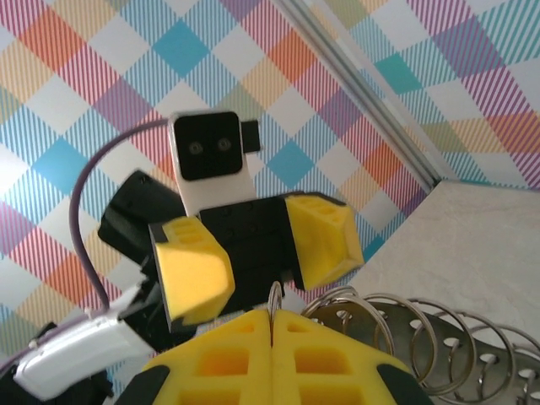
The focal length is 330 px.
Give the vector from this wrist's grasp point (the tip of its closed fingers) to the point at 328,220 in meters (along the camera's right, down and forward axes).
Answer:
(0.029, -0.027, 0.069)

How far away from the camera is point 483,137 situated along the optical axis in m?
0.626

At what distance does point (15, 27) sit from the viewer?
0.630 meters

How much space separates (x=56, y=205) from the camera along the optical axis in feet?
2.271

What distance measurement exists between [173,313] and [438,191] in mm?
812

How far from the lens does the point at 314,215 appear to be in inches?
6.77

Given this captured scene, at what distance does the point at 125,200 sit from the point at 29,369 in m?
0.241

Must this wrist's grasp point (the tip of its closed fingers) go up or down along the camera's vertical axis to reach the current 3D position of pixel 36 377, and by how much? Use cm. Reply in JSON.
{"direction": "down", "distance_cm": 15.1}

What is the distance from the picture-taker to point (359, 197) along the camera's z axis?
33.51 inches

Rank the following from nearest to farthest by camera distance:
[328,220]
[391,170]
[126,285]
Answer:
[328,220] < [126,285] < [391,170]

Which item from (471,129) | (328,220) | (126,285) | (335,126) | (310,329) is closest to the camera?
(310,329)

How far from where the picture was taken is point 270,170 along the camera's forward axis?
78.5 cm

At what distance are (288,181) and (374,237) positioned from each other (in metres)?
0.284

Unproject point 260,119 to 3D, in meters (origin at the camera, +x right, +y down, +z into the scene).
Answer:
(-0.013, -0.194, 0.763)

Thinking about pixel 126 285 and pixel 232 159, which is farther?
pixel 126 285

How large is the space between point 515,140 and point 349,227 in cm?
58.4

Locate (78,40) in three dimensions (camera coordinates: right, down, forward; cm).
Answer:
(-37.6, -32.7, 65.7)

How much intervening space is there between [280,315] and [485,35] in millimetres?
559

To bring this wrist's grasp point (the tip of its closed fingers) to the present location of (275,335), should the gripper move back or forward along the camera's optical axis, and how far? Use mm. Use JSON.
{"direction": "back", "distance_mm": 18}

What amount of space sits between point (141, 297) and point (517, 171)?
69.1cm

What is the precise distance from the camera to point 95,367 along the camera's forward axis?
0.344 m

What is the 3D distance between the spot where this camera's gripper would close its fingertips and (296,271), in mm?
118

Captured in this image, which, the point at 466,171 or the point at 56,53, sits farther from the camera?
the point at 466,171

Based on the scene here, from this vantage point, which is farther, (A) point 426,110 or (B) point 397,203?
(B) point 397,203

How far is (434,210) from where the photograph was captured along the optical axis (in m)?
0.767

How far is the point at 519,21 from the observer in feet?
1.377

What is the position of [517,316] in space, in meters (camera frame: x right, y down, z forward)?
(0.362, 0.163, 0.473)
